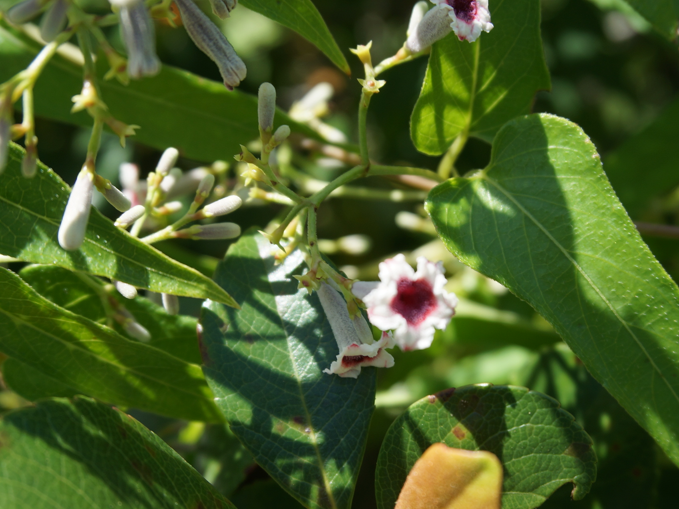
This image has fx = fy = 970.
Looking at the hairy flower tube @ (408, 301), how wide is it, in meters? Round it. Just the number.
0.01
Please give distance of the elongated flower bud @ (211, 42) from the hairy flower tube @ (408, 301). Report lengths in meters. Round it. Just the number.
0.04
